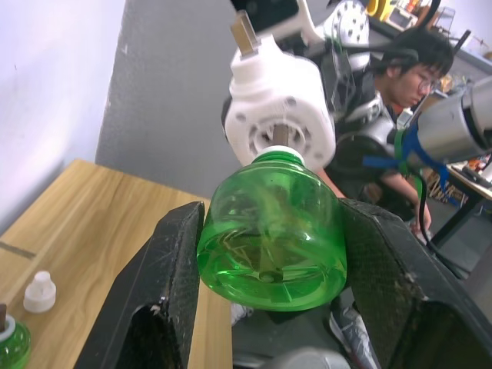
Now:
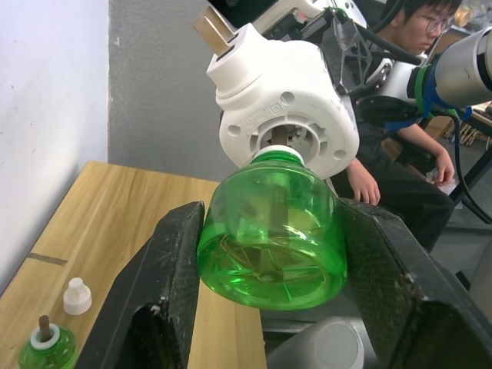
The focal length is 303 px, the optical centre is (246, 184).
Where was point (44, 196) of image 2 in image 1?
[24, 186]
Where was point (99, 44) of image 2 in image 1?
[107, 48]
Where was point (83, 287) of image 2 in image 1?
[49, 282]
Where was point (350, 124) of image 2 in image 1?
moved
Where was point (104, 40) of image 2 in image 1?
[113, 45]
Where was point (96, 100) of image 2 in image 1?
[94, 101]
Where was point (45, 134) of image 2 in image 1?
[38, 123]
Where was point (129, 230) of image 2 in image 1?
[107, 232]
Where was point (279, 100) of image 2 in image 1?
moved
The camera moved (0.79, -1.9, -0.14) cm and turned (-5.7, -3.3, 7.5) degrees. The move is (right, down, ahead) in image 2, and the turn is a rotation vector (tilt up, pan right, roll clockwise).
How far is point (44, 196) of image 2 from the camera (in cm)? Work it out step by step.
Match in image 1: (24, 186)
Lens distortion: small
Without the rotation = (24, 186) rotated by (5.7, 3.3, -7.5) degrees = (50, 183)
Parallax in y = 183 − 196 = -13 px
Pixels from centre = 183 − 184 = -1 px
Depth = (focal length × move down − pixels from centre × move ahead) / parallax = (303 × (-1.9) − (-1) × (-0.14)) / (-13) = (-575.7 − 0.14) / (-13) = -575.84 / (-13) = 44.3 cm
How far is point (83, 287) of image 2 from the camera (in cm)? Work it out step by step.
Match in image 1: (49, 282)
Lens distortion: small
Without the rotation = (49, 282) rotated by (5.7, 3.3, -7.5) degrees = (90, 269)
Parallax in y = 269 − 287 = -18 px
Pixels from centre = 269 − 184 = 85 px
Depth = (focal length × move down − pixels from centre × move ahead) / parallax = (303 × (-1.9) − 85 × (-0.14)) / (-18) = (-575.7 − (-11.9)) / (-18) = -563.8 / (-18) = 31.3 cm
